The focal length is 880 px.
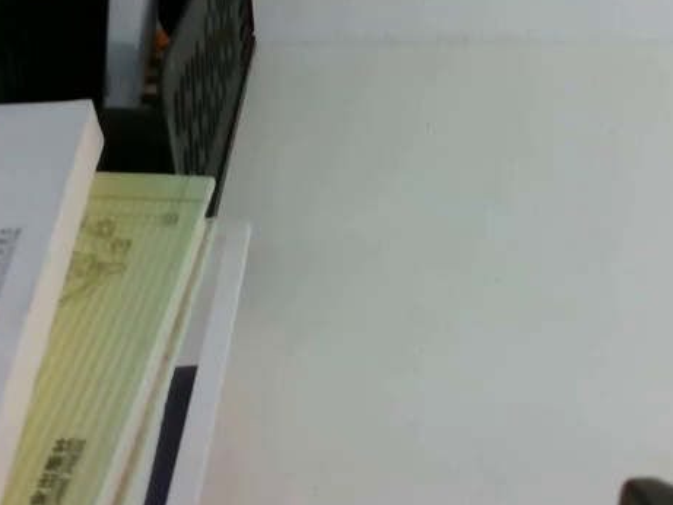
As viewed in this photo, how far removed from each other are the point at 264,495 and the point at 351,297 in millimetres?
106

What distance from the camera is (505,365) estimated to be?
0.346m

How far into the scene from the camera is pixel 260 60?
0.546 meters

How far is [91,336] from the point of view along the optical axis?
242 mm

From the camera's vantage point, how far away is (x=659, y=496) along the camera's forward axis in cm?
10.6

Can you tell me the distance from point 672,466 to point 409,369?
0.327 feet

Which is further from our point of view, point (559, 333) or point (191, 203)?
point (559, 333)

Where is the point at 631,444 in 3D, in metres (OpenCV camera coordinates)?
(0.105, 0.069, 0.315)

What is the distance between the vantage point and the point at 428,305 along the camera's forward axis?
374 mm

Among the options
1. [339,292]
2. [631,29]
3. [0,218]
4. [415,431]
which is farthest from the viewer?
[631,29]

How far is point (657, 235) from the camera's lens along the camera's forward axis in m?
0.409

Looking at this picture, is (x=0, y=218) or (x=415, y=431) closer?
(x=0, y=218)

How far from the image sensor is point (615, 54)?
0.545 meters

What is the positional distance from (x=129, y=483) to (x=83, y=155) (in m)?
0.120

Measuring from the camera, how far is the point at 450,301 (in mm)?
376

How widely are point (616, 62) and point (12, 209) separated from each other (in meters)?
0.394

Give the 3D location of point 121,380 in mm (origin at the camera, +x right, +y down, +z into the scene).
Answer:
(-56, 33, 228)
